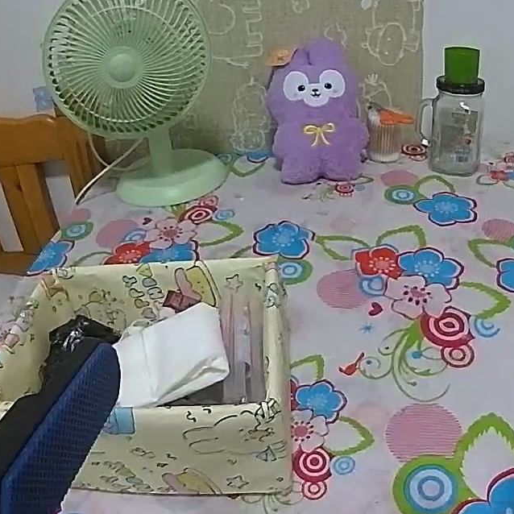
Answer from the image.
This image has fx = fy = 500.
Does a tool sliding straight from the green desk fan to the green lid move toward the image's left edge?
no
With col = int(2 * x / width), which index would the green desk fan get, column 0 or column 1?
column 0
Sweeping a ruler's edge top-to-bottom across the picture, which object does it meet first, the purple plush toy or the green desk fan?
the green desk fan
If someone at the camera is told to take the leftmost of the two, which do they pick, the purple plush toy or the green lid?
the purple plush toy
